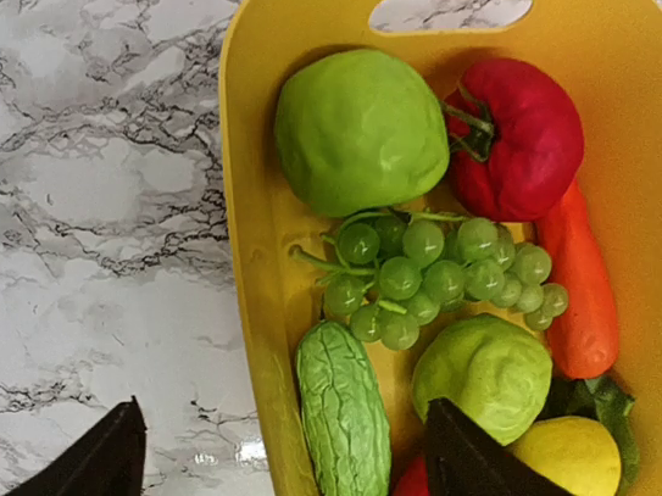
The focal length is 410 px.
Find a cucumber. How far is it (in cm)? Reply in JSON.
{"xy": [343, 411], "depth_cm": 17.1}
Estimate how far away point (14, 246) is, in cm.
21.8
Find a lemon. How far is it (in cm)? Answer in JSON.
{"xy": [571, 460], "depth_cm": 14.6}
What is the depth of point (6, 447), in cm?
20.7
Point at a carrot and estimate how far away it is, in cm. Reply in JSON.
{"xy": [583, 301], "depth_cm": 17.9}
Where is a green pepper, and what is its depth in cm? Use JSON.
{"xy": [360, 131], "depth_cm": 14.7}
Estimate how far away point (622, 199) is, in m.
0.172
